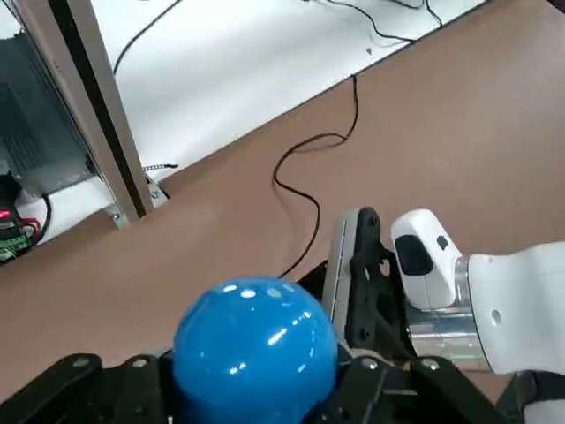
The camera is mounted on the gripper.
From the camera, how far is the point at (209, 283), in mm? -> about 444 mm
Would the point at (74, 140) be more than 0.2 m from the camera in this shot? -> yes
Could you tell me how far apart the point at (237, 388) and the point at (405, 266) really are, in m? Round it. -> about 0.19 m
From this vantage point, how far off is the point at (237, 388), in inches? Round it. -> about 4 in
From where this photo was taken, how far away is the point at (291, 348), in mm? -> about 104 mm
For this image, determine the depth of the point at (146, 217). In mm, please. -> about 468 mm
